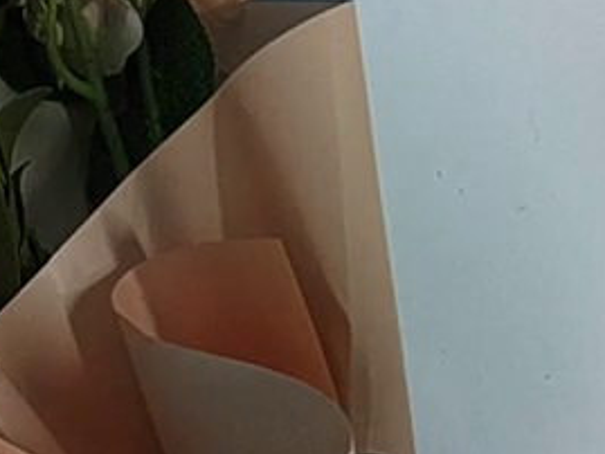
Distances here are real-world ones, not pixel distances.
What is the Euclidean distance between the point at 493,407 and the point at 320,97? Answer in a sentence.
The 3D distance between the point at 493,407 and the point at 320,97 comes to 17.9 centimetres.
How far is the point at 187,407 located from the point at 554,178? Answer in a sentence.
Between the point at 187,407 and the point at 554,178, the distance is 27.1 centimetres.
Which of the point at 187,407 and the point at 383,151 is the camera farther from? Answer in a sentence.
In this photo, of the point at 187,407 and the point at 383,151, the more distant one is the point at 383,151.
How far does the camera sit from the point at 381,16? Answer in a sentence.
The scene depth at the point at 381,16 is 32.6 centimetres.
